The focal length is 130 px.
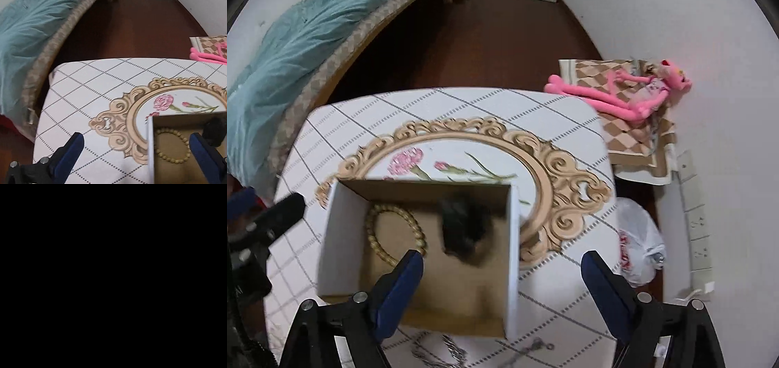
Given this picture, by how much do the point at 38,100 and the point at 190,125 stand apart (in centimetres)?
55.0

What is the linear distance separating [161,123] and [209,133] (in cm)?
9.9

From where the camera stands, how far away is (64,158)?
0.075 metres

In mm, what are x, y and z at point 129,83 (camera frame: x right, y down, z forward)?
(37, -21, 301)

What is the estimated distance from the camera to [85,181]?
0.659 feet

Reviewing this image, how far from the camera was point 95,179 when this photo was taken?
7.94 inches

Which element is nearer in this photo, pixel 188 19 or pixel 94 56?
pixel 94 56

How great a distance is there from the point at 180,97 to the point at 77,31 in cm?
141.8

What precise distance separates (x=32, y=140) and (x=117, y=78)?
414mm

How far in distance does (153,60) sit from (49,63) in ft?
1.387

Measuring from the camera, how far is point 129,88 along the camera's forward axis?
0.293 m

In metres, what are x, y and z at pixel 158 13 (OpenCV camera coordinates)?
(0.545, -1.049, 1.371)

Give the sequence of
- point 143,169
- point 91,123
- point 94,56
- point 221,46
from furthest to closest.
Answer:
point 94,56
point 221,46
point 91,123
point 143,169

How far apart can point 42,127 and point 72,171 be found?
0.432ft

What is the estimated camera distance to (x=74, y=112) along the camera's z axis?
28.4 centimetres

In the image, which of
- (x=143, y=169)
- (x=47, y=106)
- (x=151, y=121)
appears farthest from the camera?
(x=47, y=106)

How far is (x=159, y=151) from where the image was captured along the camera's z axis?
204 millimetres

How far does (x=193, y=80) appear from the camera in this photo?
27.6 centimetres

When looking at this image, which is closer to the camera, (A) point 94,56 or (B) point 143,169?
(B) point 143,169

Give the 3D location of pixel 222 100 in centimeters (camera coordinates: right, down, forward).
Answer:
(26.5, 2.0, 23.1)

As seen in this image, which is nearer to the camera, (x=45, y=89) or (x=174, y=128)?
(x=174, y=128)

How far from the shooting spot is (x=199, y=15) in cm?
99.9

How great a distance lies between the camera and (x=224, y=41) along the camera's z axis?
56.9 centimetres
